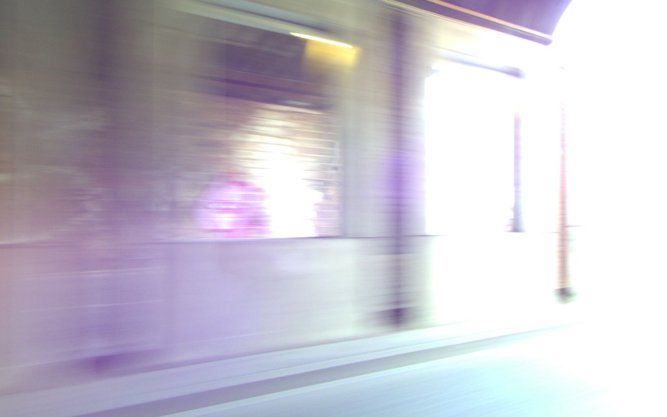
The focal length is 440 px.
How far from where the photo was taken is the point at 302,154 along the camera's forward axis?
38.2 ft

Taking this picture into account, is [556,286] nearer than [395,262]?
No

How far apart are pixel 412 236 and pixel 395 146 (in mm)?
1117

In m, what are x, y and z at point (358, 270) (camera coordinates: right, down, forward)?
(0.29, 0.67, 5.03)

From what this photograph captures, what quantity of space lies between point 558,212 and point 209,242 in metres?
5.42

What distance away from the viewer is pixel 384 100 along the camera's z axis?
5.32 metres

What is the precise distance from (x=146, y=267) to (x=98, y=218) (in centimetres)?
57

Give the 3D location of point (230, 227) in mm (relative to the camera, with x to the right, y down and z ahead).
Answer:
(-2462, 425, 10822)

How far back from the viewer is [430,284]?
18.1ft

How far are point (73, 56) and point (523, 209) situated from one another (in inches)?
230

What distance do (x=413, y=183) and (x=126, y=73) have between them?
334 centimetres

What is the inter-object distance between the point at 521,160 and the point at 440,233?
1.96 meters

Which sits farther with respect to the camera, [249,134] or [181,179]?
[249,134]

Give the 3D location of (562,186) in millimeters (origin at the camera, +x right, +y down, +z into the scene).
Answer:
(3725, -343, 7012)

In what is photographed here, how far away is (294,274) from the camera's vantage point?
15.3 ft

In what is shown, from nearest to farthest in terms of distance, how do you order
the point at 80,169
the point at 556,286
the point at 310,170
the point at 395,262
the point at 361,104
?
the point at 80,169
the point at 361,104
the point at 395,262
the point at 556,286
the point at 310,170

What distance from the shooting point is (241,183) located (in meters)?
10.9

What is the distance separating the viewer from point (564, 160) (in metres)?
7.01

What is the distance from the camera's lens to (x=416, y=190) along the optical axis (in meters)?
5.49

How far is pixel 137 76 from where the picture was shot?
423cm

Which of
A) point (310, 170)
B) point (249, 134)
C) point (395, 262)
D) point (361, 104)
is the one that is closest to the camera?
point (361, 104)

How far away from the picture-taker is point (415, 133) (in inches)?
214

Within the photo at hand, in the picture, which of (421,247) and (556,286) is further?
(556,286)
